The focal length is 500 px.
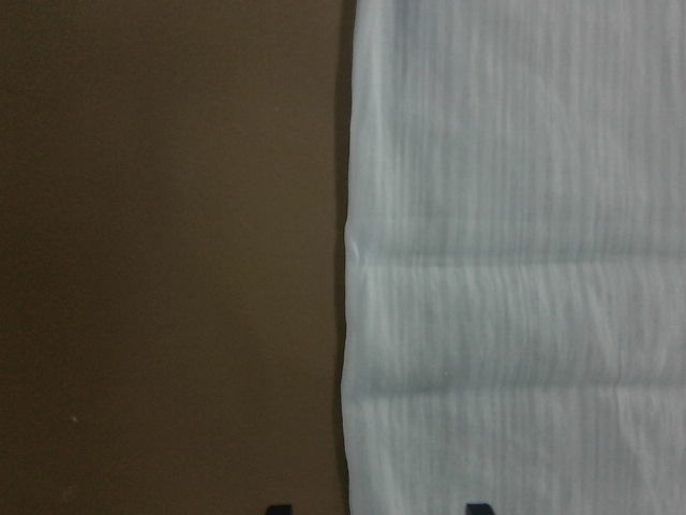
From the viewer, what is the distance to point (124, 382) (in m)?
0.164

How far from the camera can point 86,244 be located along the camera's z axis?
0.165 meters

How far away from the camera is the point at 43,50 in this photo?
0.166 m

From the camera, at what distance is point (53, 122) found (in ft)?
0.542

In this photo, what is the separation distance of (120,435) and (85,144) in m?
0.097

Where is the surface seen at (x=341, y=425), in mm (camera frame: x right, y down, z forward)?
(-1, 54, 164)

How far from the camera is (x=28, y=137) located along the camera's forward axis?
0.165 m

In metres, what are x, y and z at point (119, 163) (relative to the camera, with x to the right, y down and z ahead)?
(-0.074, -0.032, 0.165)

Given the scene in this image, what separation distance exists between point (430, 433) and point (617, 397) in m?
0.063

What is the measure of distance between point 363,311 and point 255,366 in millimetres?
40

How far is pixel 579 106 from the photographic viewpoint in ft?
0.541

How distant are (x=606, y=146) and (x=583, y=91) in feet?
0.064

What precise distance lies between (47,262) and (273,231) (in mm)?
76

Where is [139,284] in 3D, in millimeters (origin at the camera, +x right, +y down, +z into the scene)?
(-67, 8, 164)

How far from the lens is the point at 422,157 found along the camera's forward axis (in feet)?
0.539

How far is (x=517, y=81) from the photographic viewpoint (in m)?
0.165

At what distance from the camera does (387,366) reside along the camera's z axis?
16.2 cm

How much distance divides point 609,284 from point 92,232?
171mm
